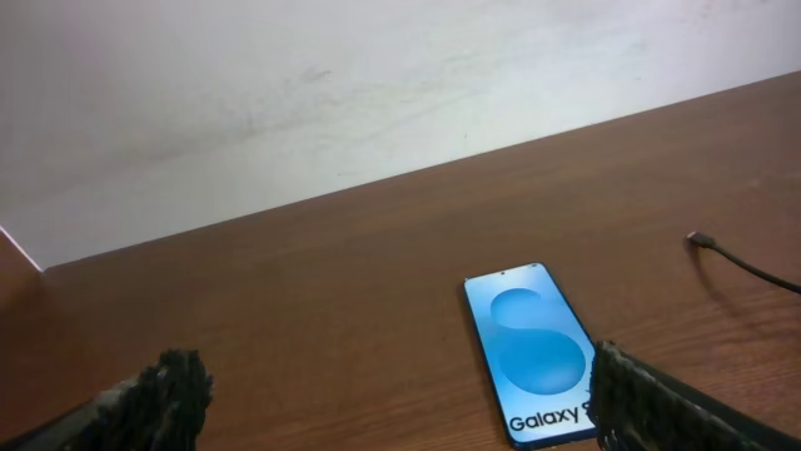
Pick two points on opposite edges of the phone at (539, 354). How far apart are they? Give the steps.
Actual size ≈ 7.4 cm
Opposite edges: (488, 370), (590, 340)
Size in pixels = √((590 − 488)² + (370 − 340)²) = 106 px
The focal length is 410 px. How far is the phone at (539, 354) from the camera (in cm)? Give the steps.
Depth = focal length × actual size / size in pixels = 410 × 7.4 / 106 = 28.6 cm
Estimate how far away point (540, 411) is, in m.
0.250
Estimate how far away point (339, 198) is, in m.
0.608
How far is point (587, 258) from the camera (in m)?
0.365
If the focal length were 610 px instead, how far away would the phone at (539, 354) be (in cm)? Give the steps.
Depth = focal length × actual size / size in pixels = 610 × 7.4 / 106 = 42.6 cm
